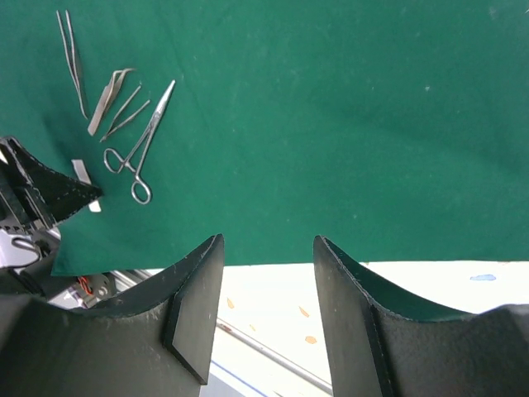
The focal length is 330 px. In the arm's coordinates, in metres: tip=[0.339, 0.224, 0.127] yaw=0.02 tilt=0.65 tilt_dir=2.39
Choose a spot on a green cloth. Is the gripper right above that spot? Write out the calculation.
Green cloth: pixel (362, 123)
Going straight down, the gripper lands at: (343, 169)
Offset right in the picture ≈ 0.011 m
Offset up in the picture ≈ 0.036 m
Picture right, in the arm's axes = (cos(yaw), sin(yaw)) = (cos(0.02), sin(0.02)) = (1.000, 0.020)
Picture up, in the arm's axes = (-sin(yaw), cos(yaw)) = (-0.020, 1.000)
Move = offset right * picture right + offset up * picture up = 0.011 * (1.000, 0.020) + 0.036 * (-0.020, 1.000) = (0.010, 0.036) m
Goal = tip + move = (0.339, 0.224) + (0.010, 0.036) = (0.349, 0.260) m
Length of the move = sqrt(0.010^2 + 0.036^2) = 0.037 m
Lined up (within 0.02 m)? 0.037 >= 0.02, so no
